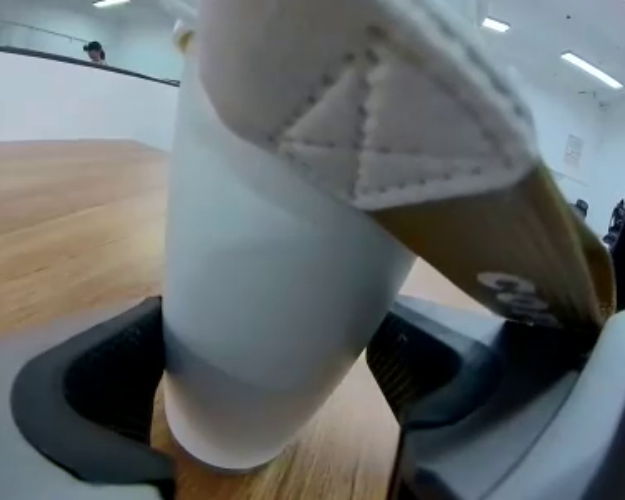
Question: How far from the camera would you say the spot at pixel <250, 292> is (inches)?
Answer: 2.7in

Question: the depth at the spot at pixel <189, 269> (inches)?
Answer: 2.9in

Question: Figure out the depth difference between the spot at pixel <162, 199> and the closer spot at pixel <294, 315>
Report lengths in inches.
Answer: 11.5in

